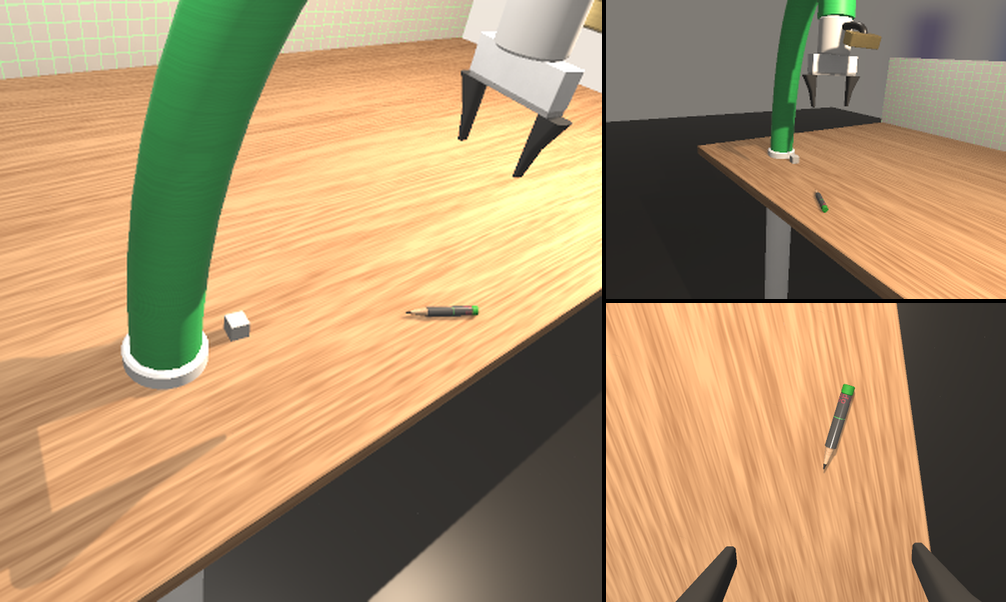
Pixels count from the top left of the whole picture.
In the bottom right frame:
[request] Please say if the marker is on the left or right of the tool.
[reply] right
[request] How much further along its pointing direction must the tool tip go to reach the level of the marker, in inches? Number only.
[reply] 8
